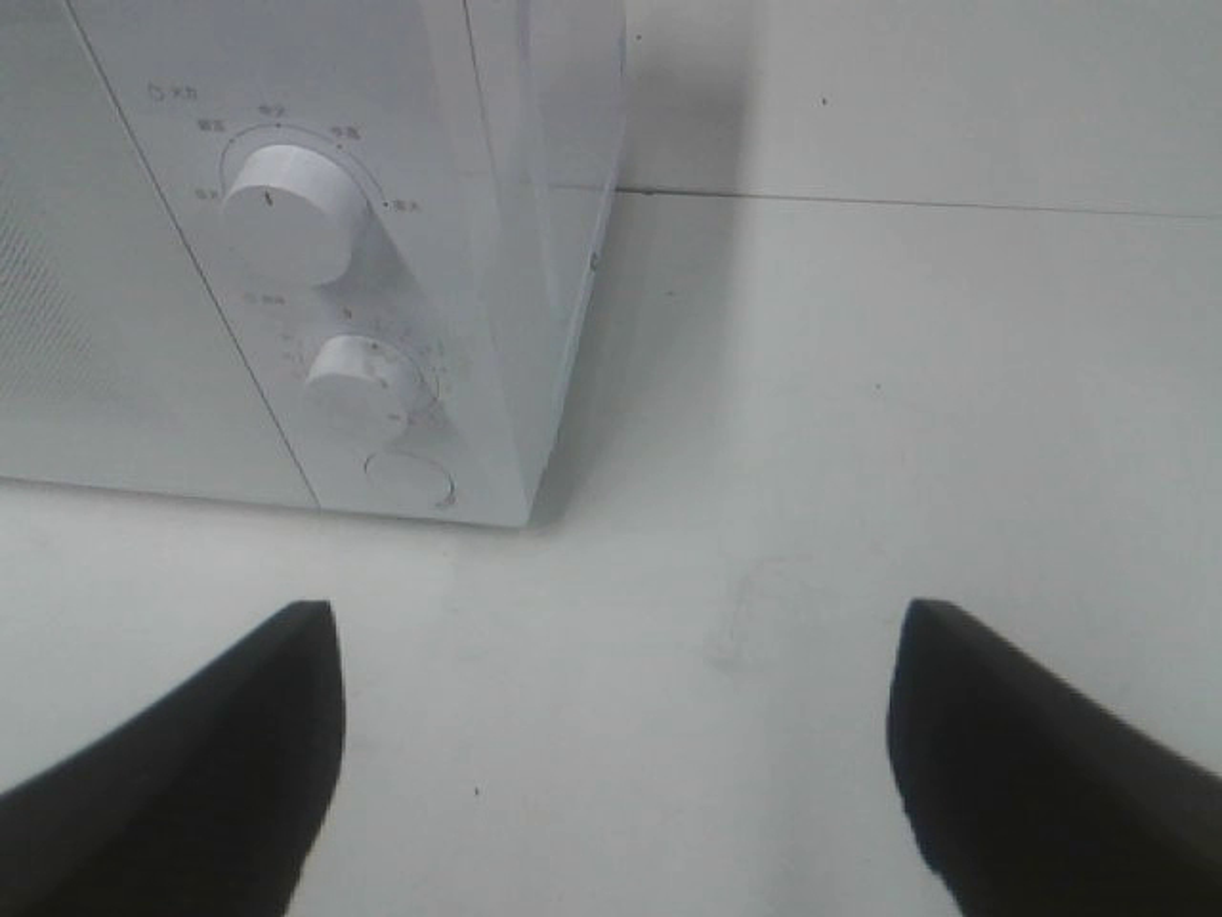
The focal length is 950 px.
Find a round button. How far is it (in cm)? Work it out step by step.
Pixel: (294, 211)
Endpoints: (269, 273), (320, 154)
Size in pixels = √((320 - 269)² + (273 - 154)²) = 129 px
True size ≈ 3.9 cm
Depth = focal length · true size / size in pixels = 950 · 3.9 / 129 = 28.7 cm
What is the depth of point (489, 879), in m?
0.33
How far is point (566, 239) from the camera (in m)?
0.42
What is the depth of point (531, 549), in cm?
41.1
